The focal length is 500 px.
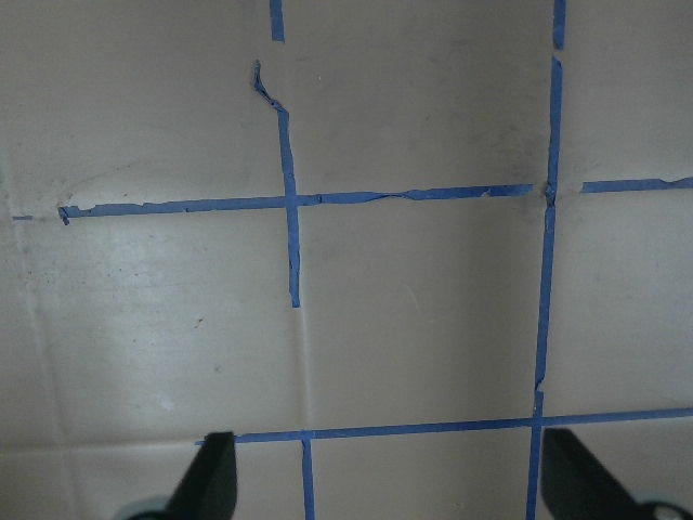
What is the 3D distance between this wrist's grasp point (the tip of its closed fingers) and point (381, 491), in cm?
42.0

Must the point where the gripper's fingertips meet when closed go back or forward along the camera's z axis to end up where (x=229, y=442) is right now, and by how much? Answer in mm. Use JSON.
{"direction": "back", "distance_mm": 20}

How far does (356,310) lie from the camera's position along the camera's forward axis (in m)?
0.483

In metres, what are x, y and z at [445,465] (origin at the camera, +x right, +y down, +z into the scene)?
(0.098, 0.220, 0.528)

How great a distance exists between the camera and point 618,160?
1.501 ft

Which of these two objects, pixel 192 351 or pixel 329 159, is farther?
pixel 192 351

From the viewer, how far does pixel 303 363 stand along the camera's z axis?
0.494m

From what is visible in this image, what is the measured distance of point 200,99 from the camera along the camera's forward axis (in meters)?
0.431

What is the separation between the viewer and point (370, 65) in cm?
43.0

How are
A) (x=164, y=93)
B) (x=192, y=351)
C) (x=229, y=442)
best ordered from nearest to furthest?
1. (x=229, y=442)
2. (x=164, y=93)
3. (x=192, y=351)

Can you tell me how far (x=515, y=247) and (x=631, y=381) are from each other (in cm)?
19.5

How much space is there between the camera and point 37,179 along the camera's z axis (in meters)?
0.442

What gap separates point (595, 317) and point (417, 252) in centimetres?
19.1

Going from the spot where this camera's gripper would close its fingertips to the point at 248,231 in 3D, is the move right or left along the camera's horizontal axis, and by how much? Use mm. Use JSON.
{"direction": "left", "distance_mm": 107}

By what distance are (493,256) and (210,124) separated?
0.285 metres

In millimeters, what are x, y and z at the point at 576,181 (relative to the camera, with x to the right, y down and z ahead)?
(206, -69, 461)

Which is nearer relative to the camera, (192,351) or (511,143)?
(511,143)

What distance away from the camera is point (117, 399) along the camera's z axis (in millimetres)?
496

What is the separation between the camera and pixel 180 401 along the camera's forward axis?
0.499m

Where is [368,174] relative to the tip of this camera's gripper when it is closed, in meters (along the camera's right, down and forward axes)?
(0.003, -0.134, 0.293)

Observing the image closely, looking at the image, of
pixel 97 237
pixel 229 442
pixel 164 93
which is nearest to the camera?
pixel 229 442

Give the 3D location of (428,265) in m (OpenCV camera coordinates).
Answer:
(0.071, 0.009, 0.475)

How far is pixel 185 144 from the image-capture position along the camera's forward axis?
0.440 m

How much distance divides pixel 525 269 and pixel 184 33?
0.370 meters

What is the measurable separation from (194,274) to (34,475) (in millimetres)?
280

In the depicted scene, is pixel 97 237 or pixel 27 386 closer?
pixel 97 237

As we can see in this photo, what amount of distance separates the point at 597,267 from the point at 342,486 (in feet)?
1.126
